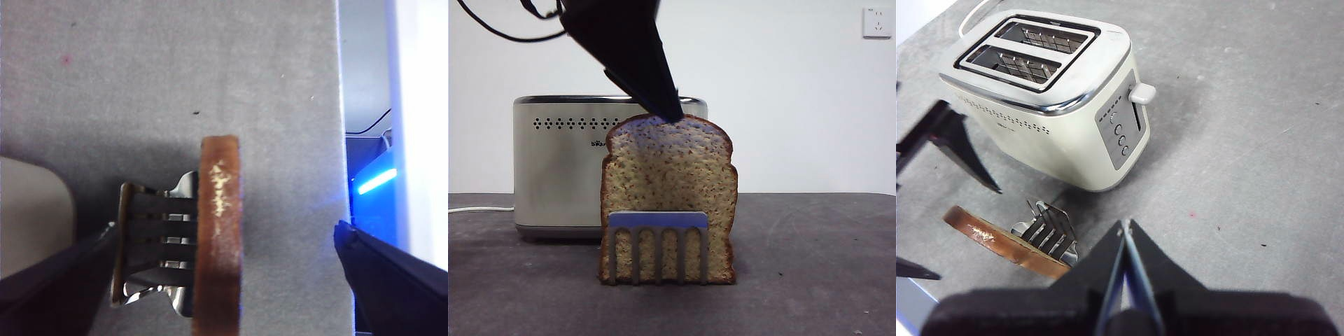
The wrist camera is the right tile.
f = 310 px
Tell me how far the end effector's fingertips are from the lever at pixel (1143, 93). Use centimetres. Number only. 26.7
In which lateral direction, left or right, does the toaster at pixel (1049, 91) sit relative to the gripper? left
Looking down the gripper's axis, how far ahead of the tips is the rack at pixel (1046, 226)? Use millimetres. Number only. 271
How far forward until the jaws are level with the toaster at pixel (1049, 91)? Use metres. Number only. 0.227
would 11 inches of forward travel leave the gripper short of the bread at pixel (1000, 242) no
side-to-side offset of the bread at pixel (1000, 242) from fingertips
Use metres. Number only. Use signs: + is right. -0.111
